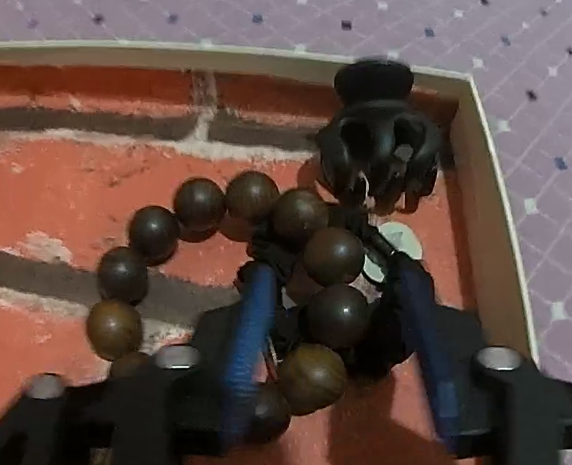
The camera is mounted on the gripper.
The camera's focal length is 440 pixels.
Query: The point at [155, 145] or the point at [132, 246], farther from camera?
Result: The point at [155, 145].
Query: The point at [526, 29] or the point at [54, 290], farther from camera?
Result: The point at [526, 29].
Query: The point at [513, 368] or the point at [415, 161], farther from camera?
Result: The point at [415, 161].
